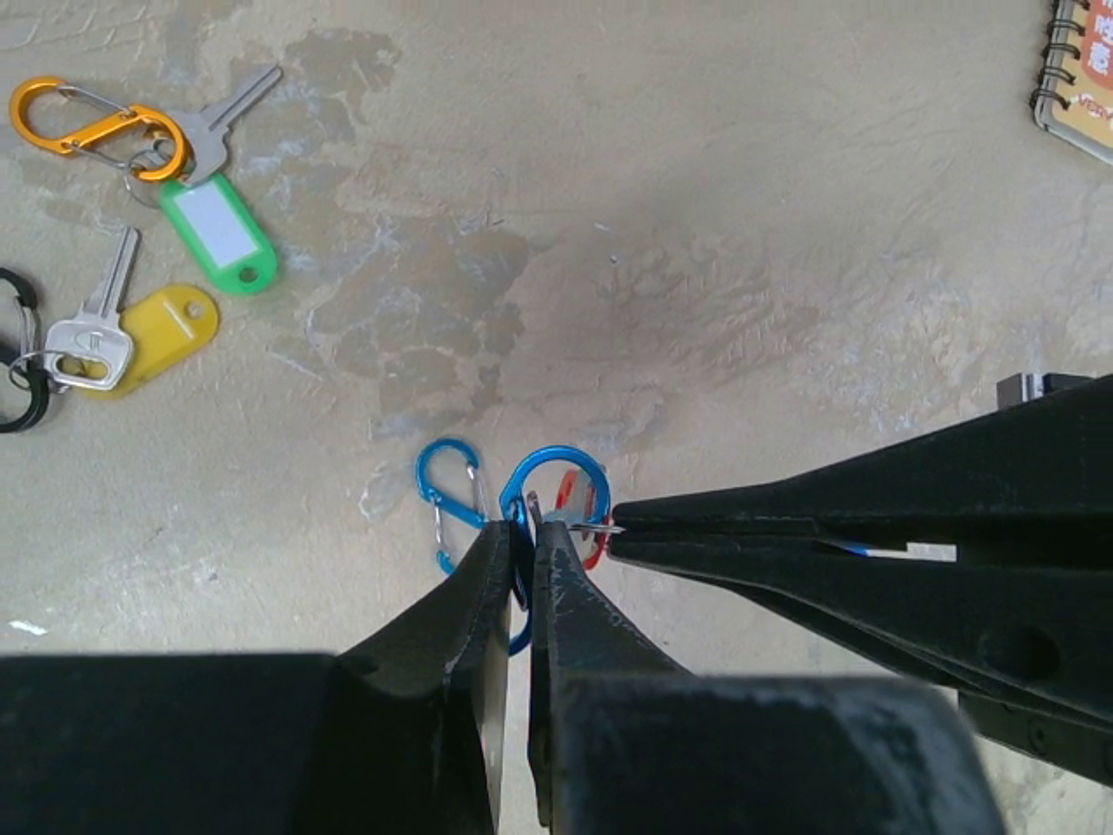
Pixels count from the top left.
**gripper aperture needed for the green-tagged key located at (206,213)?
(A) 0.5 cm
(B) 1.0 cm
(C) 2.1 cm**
(C)

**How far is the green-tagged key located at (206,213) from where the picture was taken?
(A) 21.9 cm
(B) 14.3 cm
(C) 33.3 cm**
(A)

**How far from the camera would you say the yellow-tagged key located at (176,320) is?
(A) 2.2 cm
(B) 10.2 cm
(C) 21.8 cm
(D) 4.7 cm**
(C)

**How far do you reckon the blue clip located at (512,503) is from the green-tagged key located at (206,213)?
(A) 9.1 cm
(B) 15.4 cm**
(B)

